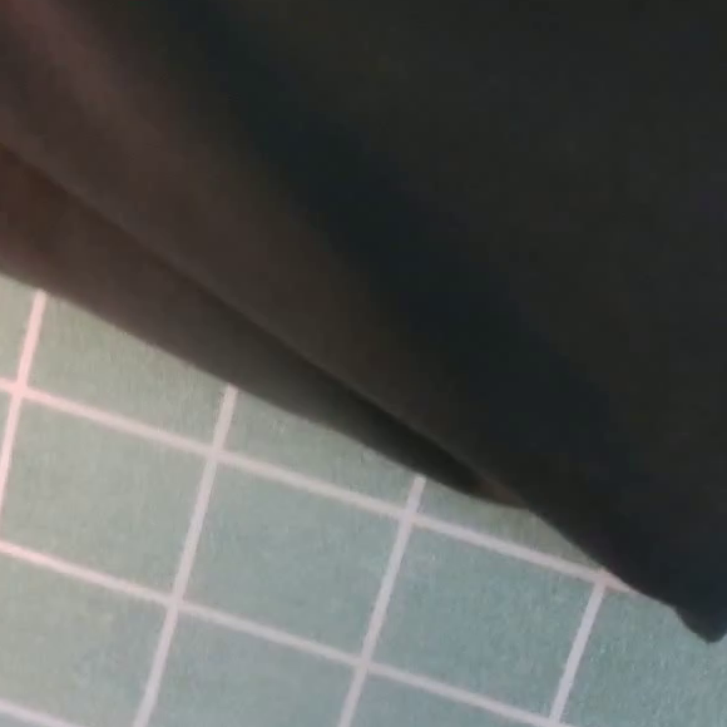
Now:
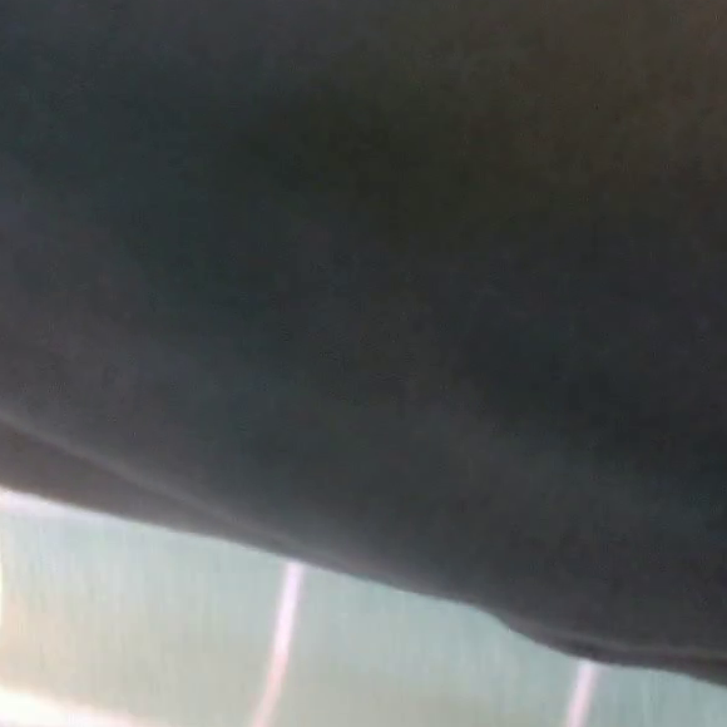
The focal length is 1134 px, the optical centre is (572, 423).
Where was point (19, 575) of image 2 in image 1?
[171, 684]
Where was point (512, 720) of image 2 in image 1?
out of view
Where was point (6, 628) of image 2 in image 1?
[156, 719]
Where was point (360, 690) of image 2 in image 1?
out of view
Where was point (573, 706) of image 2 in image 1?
out of view
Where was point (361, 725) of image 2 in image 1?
out of view
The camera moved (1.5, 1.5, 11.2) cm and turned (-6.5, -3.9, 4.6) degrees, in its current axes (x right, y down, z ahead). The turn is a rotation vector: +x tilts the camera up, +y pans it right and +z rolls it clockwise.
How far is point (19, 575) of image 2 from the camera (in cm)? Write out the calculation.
Match in image 1: (171, 684)
Lens distortion: small
Corrected for the turn = (171, 684) rotated by (6.5, 3.9, -4.6) degrees = (279, 574)
Parallax in x = 279 − 19 = 260 px
Pixels from centre = 279 − 572 = -293 px
Depth = (focal length × move right − pixels from centre × move ahead) / parallax = (1134 × 1.5 − (-293) × 11.2) / 260 = (1701 − (-3281.6)) / 260 = 4982.6 / 260 = 19.2 cm
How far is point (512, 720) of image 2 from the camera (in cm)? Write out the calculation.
Match in image 1: out of view, so can't triangulate
Depth by eye ≈ 18.5 cm
